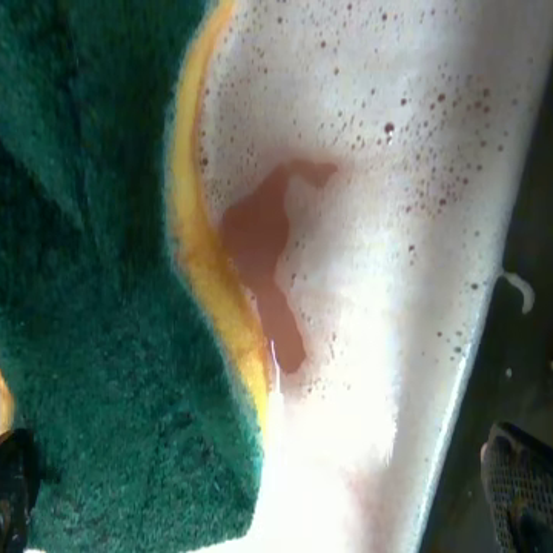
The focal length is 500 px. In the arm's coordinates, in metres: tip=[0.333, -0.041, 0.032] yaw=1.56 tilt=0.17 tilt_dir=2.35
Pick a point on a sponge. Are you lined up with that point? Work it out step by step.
Sponge: pixel (63, 231)
Going straight down, the gripper lands at: (254, 423)
Offset right in the picture ≈ -0.032 m
Offset up in the picture ≈ 0.042 m
Picture right, in the arm's axes = (cos(yaw), sin(yaw)) = (cos(1.56), sin(1.56)) = (0.011, 1.000)
Picture up, in the arm's axes = (-sin(yaw), cos(yaw)) = (-1.000, 0.011)
Move = offset right * picture right + offset up * picture up = -0.032 * (0.011, 1.000) + 0.042 * (-1.000, 0.011) = (-0.042, -0.032) m
New position = tip + move = (0.333, -0.041) + (-0.042, -0.032) = (0.291, -0.073) m
Length of the move = sqrt((-0.042)^2 + (-0.032)^2) = 0.053 m
Lined up (within 0.02 m)? 0.053 >= 0.02, so no
